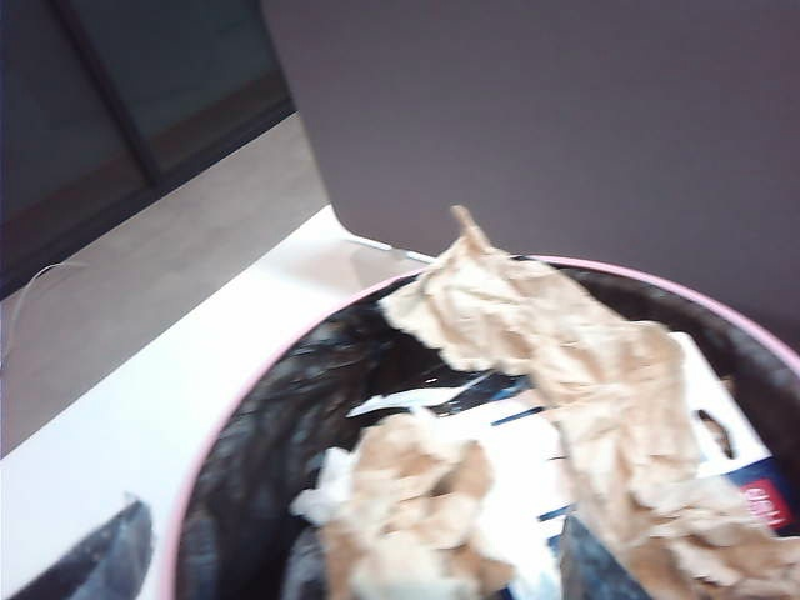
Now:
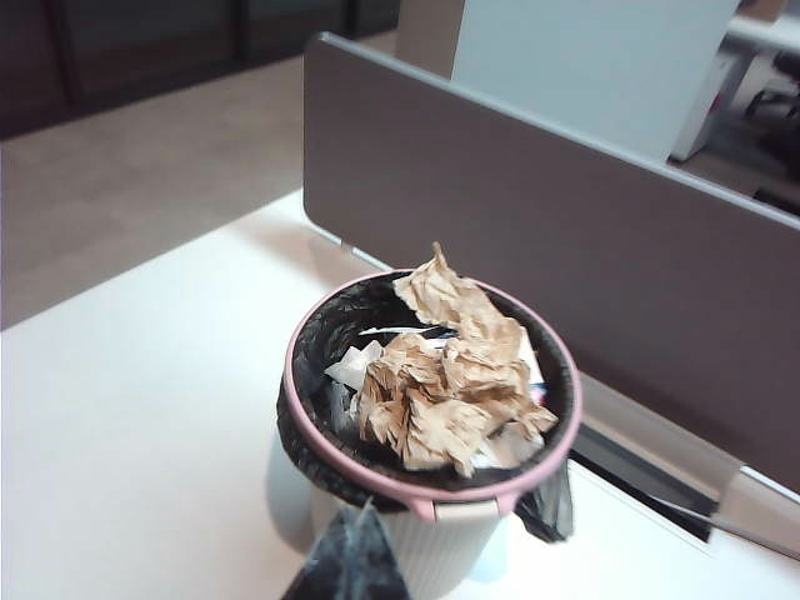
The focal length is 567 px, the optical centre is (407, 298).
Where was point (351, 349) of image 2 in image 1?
[333, 454]
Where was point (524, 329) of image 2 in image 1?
[684, 337]
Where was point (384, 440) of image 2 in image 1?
out of view
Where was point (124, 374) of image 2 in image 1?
[128, 497]
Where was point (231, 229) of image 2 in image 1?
[260, 266]
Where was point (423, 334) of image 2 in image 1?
[456, 400]
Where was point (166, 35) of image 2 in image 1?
[223, 90]
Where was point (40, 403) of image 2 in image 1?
[29, 559]
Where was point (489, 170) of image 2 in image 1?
[552, 70]
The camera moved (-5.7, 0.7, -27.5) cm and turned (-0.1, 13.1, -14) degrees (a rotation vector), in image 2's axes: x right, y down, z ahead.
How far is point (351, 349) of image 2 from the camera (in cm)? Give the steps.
Same point in image 1: (333, 454)
Lens distortion: small
With the camera's turn undone = (333, 454) rotated by (0.1, -13.1, 14) degrees = (157, 423)
Disparity in x = 157 - 351 = -194 px
Pixels from centre = 157 - 407 = -250 px
Depth = (focal length * move right - pixels from centre * move ahead) / disparity = (567 * (-5.7) - (-250) * (-27.5)) / (-194) = (-3231.9 - 6875) / (-194) = -10106.9 / (-194) = 52.1 cm
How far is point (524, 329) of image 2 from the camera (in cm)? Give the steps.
Same point in image 1: (684, 337)
Lens distortion: small
With the camera's turn undone = (684, 337) rotated by (0.1, -13.1, 14) degrees = (523, 379)
Disparity in y = 379 - 329 = 50 px
Pixels from centre = 379 - 298 = 81 px
Depth = (focal length * move down - pixels from centre * move ahead) / disparity = (567 * 0.7 - 81 * (-27.5)) / 50 = (396.9 - (-2227.5)) / 50 = 2624.4 / 50 = 52.5 cm
